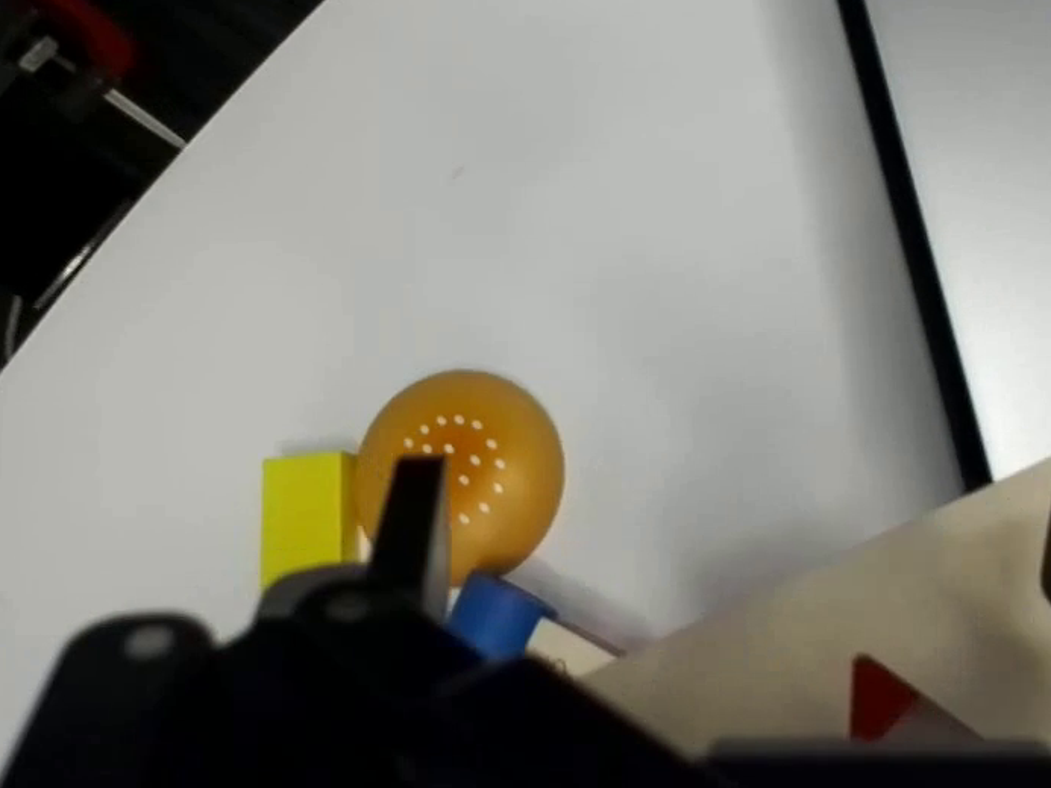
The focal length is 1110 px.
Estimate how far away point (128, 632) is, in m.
0.107
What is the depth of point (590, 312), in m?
0.362
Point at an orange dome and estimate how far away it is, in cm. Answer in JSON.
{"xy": [467, 419], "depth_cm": 35.2}
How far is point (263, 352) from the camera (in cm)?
39.3
